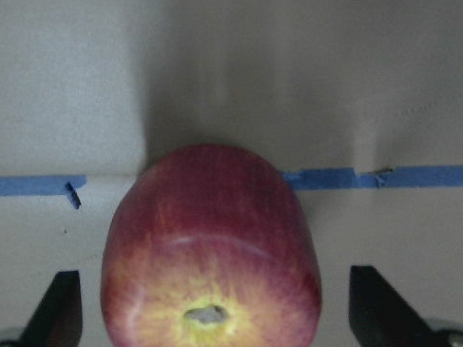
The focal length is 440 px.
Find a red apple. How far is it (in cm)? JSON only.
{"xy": [210, 263], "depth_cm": 12.5}
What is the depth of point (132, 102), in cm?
17.2
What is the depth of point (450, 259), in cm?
18.9
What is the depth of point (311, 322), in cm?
13.1
